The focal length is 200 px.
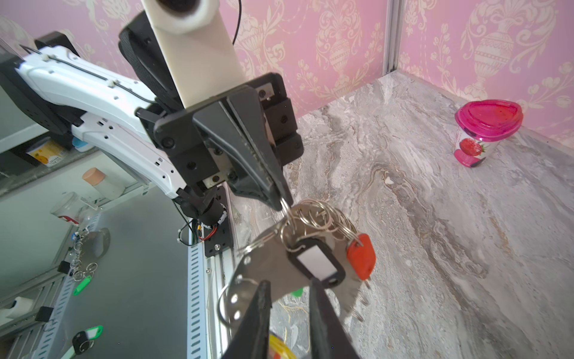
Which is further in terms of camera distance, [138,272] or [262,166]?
[138,272]

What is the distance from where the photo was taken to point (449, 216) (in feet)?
1.299

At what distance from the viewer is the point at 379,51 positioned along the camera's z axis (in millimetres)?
761

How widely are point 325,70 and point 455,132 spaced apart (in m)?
0.444

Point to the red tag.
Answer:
(362, 256)

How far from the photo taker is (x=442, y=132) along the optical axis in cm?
52.2

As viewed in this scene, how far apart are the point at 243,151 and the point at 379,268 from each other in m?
0.372

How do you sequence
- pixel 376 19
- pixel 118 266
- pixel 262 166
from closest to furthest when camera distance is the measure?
pixel 262 166 < pixel 118 266 < pixel 376 19

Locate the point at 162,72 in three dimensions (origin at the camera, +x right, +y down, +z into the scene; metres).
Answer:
(-0.114, -0.086, 0.182)

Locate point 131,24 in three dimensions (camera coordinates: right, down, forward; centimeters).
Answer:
(-12.6, -11.3, 16.2)

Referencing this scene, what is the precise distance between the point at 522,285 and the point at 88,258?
38.49 inches

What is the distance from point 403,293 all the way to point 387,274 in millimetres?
34

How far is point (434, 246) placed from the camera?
1.216ft

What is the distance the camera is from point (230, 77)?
0.151 m

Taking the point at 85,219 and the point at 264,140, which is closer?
the point at 264,140

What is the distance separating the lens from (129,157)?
1.231ft

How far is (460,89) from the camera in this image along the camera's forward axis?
0.593 m

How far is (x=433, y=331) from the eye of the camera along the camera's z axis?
30.4cm

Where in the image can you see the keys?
(317, 264)
